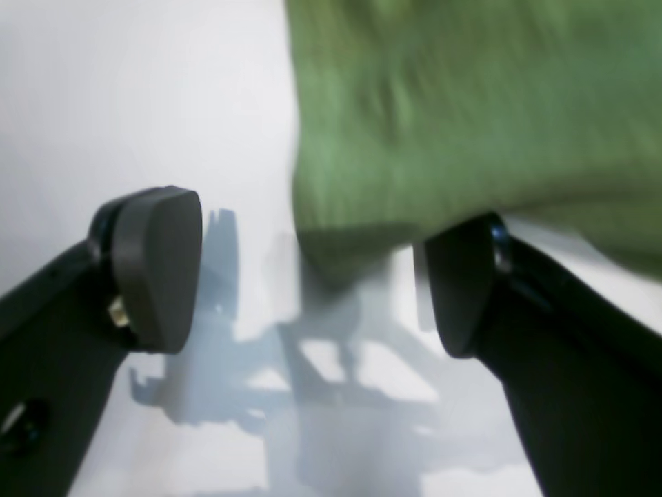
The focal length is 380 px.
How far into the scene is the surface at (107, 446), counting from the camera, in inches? 6.8
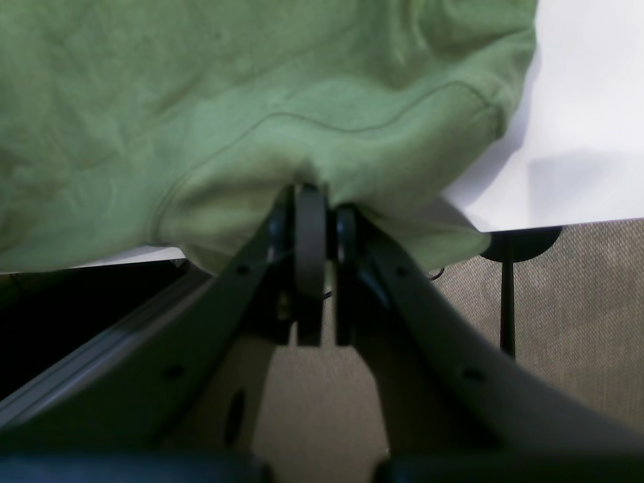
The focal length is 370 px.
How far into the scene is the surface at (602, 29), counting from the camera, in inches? 4.7
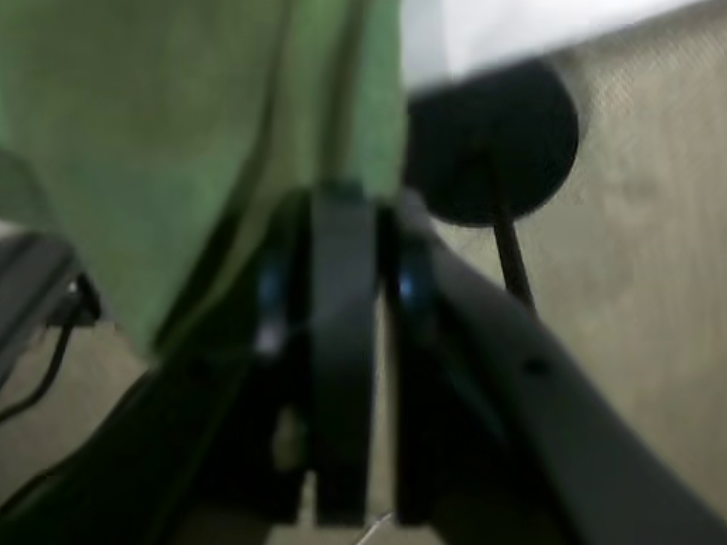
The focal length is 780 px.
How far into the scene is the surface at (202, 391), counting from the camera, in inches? 3.2
